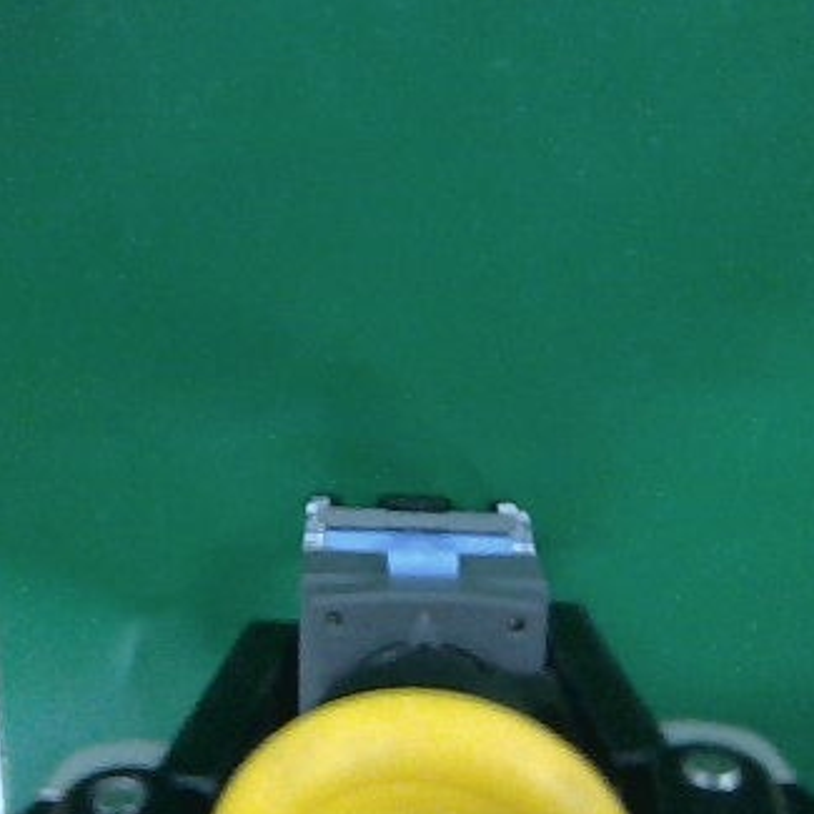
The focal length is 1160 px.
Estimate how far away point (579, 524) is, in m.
0.163
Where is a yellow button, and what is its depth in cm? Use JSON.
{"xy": [401, 772], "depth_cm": 10.8}
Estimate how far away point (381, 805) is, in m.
0.107
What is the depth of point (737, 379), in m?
0.161
